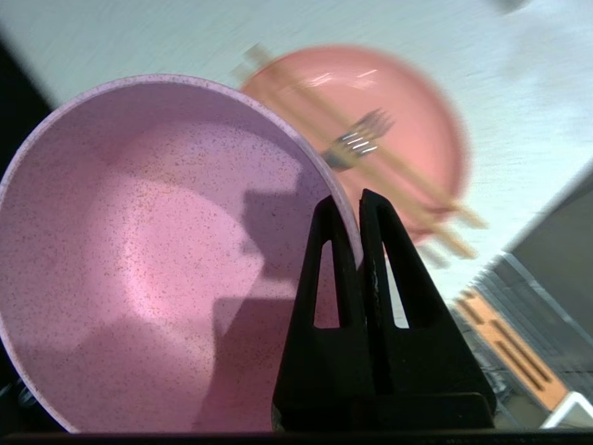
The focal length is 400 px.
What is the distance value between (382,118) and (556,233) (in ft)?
1.40

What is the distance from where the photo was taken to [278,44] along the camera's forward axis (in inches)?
15.95

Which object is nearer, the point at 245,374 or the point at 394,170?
the point at 245,374

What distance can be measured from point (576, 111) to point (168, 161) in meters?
0.41

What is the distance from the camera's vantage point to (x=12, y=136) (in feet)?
1.15

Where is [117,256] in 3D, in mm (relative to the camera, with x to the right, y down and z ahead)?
(-78, 15, 177)

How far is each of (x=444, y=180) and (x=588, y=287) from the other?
0.47 meters

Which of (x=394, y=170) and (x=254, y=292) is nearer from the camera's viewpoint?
(x=254, y=292)

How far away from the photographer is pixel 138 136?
6.16 inches

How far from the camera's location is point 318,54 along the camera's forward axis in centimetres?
37.4

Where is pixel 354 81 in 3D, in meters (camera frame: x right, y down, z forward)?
(0.054, -0.133, 0.375)

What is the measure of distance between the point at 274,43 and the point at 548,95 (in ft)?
0.93

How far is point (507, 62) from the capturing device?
16.19 inches

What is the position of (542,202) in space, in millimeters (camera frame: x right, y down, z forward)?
(221, -18, 351)

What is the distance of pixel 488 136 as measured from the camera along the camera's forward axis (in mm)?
375

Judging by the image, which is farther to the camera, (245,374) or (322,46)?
(322,46)

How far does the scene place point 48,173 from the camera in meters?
0.15

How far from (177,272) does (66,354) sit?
2.00 inches

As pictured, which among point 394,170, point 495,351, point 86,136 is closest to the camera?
point 86,136

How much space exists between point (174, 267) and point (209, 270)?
0.055 ft

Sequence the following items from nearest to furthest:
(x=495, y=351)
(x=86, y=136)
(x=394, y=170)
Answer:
(x=86, y=136)
(x=394, y=170)
(x=495, y=351)

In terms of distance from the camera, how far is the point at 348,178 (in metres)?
0.34

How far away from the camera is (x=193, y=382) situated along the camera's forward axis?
6.36 inches
